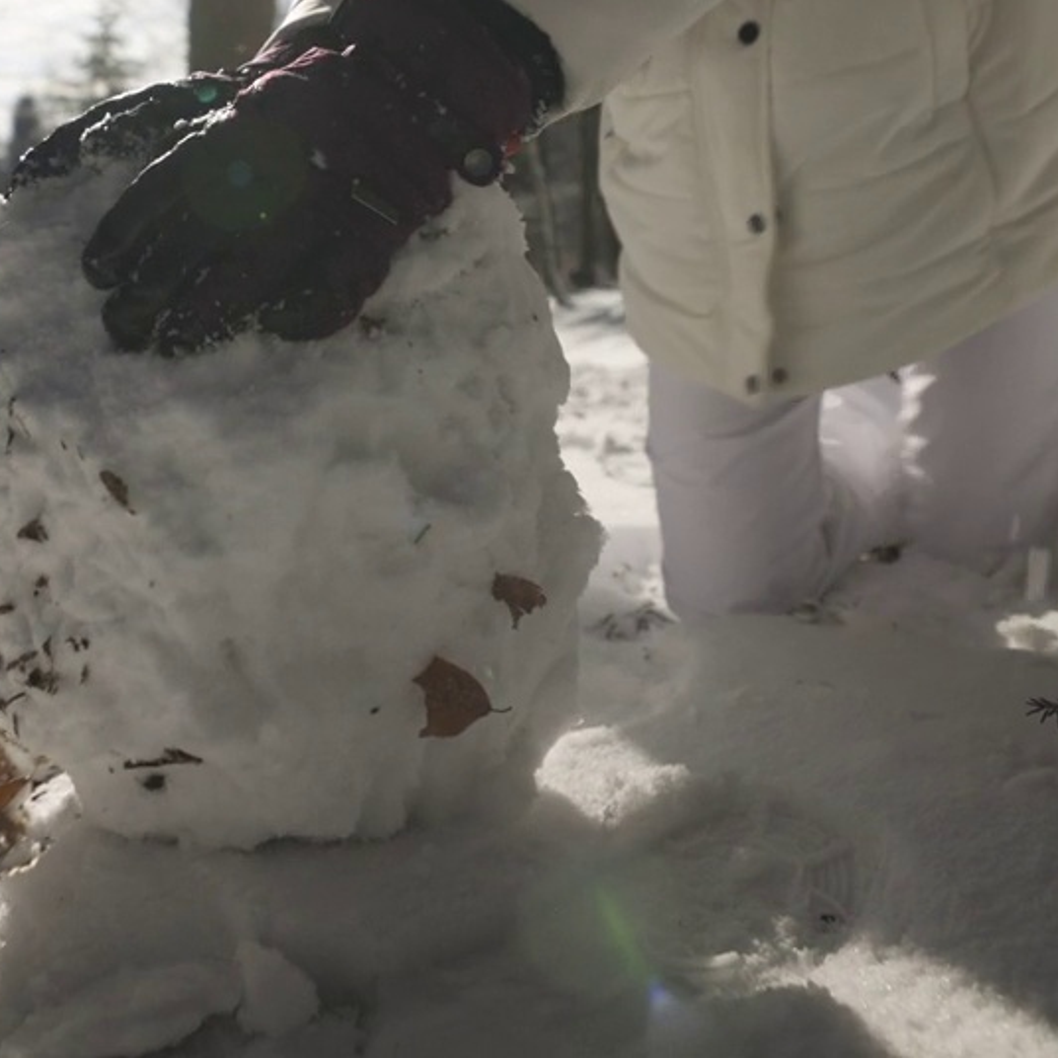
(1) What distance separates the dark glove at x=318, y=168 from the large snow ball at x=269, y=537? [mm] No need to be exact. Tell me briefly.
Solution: Around 198 millimeters, point to point.
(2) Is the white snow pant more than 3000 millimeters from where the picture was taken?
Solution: No
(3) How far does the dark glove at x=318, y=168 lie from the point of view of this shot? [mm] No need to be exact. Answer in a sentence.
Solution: It's about 728 millimeters away.
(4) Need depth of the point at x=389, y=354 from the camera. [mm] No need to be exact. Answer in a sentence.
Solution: It's roughly 764 millimeters from the lens.
